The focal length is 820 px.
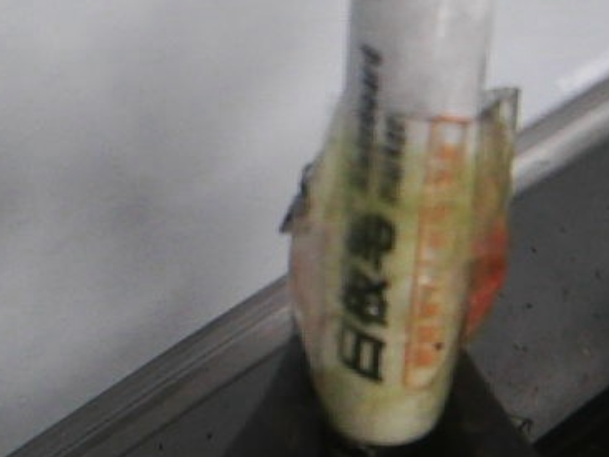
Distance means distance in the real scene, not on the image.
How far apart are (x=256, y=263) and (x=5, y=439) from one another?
0.073 m

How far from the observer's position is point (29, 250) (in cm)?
18.1

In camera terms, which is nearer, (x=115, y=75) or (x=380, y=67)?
(x=380, y=67)

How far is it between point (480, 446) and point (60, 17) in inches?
4.36

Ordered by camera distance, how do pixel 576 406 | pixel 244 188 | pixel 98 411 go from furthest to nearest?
pixel 576 406, pixel 98 411, pixel 244 188

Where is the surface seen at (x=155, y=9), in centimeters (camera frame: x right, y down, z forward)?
(-2.9, -4.2, 15.9)

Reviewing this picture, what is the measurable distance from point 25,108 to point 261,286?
78mm

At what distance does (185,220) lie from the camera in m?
0.192

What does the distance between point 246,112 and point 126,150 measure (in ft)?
0.087

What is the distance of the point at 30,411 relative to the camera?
208 millimetres

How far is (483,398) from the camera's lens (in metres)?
0.098

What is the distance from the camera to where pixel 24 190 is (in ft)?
0.565

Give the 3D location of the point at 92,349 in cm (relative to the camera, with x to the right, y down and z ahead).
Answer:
(-5.0, 2.9, 20.5)

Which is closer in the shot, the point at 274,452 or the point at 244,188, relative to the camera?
the point at 274,452

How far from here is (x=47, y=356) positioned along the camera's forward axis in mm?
201

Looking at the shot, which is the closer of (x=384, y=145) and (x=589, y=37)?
(x=384, y=145)

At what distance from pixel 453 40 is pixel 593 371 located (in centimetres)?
102.8

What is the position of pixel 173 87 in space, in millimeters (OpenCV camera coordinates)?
(-27, -29, 171)

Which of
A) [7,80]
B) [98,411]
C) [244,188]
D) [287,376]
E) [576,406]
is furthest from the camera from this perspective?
[576,406]

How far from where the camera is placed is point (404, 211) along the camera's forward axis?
86 millimetres

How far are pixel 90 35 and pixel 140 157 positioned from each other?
0.030 meters

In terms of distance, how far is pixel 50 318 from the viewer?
7.66 inches

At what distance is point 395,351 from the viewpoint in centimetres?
9.4
